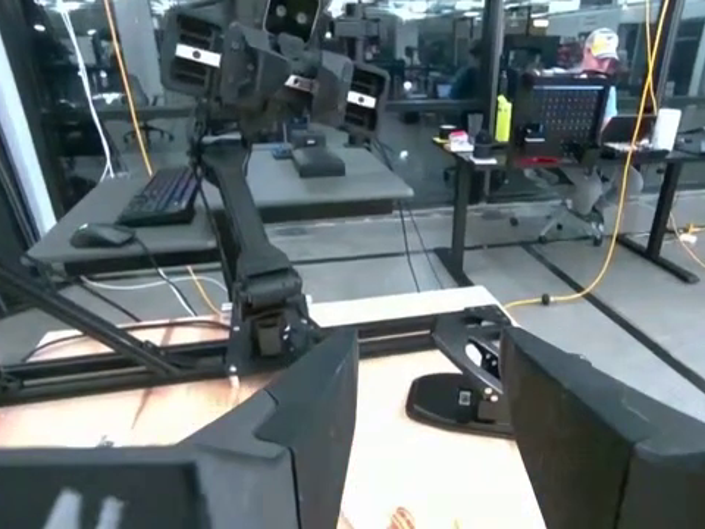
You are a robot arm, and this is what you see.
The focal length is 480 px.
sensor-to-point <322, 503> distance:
7 cm.
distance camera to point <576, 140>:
233 cm.
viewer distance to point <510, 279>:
282 cm.
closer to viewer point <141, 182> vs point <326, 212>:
Point <326, 212>.
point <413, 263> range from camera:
300 cm.
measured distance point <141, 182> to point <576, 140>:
200 cm.
